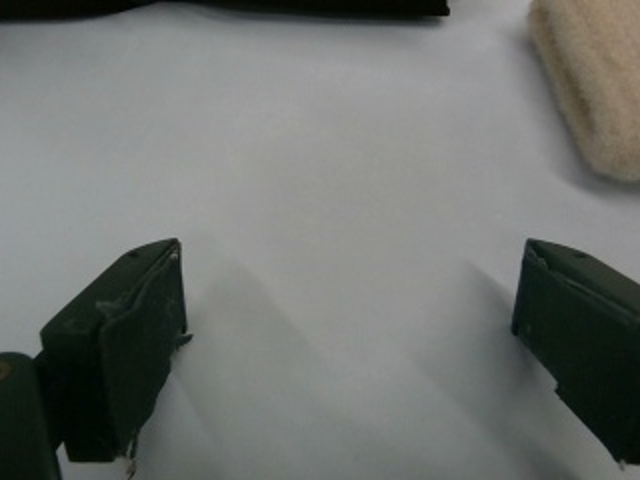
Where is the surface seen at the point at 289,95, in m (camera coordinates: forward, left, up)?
(0.141, 0.010, 0.047)

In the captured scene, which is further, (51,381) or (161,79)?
(161,79)

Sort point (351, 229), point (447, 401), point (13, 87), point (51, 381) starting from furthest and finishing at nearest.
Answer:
1. point (13, 87)
2. point (351, 229)
3. point (447, 401)
4. point (51, 381)

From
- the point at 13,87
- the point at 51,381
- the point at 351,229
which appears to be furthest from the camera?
the point at 13,87

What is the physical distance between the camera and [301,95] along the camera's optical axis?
0.463ft

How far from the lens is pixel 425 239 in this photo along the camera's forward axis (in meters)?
0.12

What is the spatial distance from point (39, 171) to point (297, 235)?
8.0 centimetres

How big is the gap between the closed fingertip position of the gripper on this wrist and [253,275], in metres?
0.02

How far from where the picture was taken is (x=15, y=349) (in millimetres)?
102

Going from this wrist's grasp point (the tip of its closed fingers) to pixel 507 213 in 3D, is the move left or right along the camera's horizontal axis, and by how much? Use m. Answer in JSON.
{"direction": "right", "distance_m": 0.044}

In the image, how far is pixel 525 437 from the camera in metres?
0.09

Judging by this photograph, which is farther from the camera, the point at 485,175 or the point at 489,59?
the point at 489,59

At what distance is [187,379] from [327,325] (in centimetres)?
3.4

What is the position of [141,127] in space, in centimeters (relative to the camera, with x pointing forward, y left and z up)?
(13.4, 5.6, 3.5)

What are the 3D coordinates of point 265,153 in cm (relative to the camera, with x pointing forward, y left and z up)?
(12.9, 1.6, 2.6)

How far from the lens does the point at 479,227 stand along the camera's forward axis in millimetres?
118

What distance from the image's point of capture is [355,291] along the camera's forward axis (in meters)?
0.11

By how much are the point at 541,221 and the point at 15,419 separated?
12.1 cm

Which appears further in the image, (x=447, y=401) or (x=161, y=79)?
(x=161, y=79)

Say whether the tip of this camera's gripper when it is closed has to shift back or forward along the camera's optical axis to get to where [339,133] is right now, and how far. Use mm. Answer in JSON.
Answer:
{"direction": "forward", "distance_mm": 21}

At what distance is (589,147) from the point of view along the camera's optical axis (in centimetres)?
12.1

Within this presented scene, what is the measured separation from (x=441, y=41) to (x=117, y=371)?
14.8cm

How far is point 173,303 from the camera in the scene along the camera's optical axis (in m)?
0.08

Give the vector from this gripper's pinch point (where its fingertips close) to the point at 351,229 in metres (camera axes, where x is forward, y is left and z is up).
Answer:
(0.005, -0.001, 0.009)

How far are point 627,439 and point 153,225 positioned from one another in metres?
0.11

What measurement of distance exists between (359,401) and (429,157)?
0.238 feet

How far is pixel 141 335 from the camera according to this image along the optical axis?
70mm
